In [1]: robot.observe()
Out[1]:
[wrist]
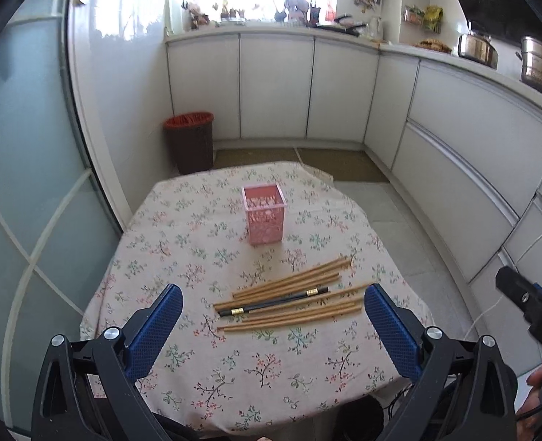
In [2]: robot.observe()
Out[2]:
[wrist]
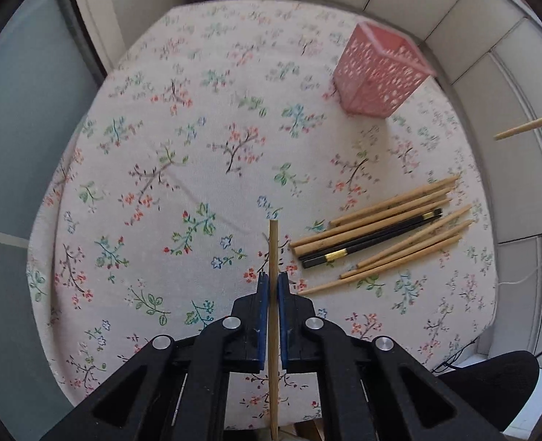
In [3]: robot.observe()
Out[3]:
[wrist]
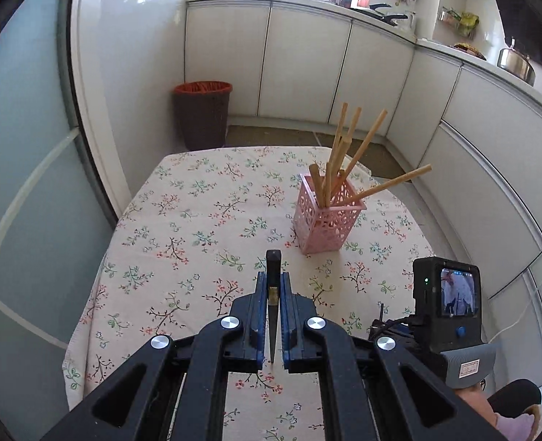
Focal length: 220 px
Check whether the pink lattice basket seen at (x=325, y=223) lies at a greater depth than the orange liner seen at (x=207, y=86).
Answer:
No.
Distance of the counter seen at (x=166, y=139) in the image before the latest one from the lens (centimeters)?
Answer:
About 19.4cm.
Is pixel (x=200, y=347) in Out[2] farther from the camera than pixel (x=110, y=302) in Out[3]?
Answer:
No.
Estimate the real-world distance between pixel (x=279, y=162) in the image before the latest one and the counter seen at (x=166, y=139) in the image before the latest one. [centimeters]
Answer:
About 11.5cm.
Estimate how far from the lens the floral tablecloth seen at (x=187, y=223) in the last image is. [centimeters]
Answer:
About 36.3cm.
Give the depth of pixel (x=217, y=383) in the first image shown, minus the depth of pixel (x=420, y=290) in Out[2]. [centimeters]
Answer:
6.3cm.
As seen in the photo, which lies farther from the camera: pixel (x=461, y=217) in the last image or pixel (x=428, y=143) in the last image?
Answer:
Pixel (x=428, y=143) in the last image.
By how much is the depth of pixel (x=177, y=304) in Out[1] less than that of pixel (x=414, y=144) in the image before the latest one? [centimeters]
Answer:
14.4cm.
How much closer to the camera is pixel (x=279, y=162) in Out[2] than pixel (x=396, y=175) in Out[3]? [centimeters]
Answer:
86.9cm.
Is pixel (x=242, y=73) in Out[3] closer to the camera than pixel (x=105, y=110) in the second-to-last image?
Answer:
No.
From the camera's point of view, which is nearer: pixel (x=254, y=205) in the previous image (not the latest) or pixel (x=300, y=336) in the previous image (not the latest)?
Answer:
Pixel (x=300, y=336) in the previous image (not the latest).
